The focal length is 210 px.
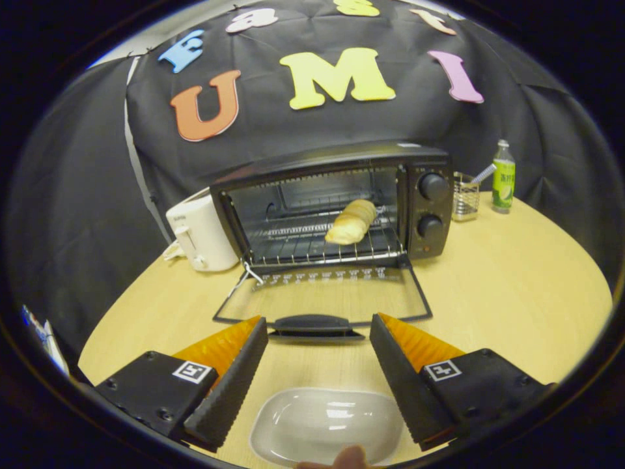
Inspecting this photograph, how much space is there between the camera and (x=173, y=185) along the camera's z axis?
0.714 m

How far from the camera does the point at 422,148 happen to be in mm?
233

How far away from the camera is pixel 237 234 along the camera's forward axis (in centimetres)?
31.9

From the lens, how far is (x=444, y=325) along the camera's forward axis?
0.616ft

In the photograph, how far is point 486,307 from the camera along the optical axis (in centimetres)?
18.4

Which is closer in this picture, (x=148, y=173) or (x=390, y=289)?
(x=390, y=289)

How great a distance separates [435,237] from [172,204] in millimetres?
923

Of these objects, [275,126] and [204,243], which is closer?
[204,243]

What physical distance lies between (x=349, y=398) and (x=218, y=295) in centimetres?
27.0

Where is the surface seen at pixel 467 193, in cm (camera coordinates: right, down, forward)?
(31.6, -10.2, 34.7)

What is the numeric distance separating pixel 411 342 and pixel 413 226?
0.191 metres

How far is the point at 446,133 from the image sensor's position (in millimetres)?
518

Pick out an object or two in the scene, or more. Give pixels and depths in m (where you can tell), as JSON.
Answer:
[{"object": "glass door", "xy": [323, 296]}, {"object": "wooden table", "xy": [515, 286]}, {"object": "wire rack", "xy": [319, 244]}, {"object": "pale bread roll", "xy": [351, 221]}, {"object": "white toaster", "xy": [200, 234], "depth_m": 0.342}, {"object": "white dish", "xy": [327, 426]}]

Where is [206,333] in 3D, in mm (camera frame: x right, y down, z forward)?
(-154, 160, 246)

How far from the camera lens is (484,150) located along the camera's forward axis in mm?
516

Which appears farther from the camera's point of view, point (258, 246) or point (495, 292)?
point (258, 246)

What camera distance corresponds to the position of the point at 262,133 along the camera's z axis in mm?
601

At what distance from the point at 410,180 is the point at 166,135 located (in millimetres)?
879
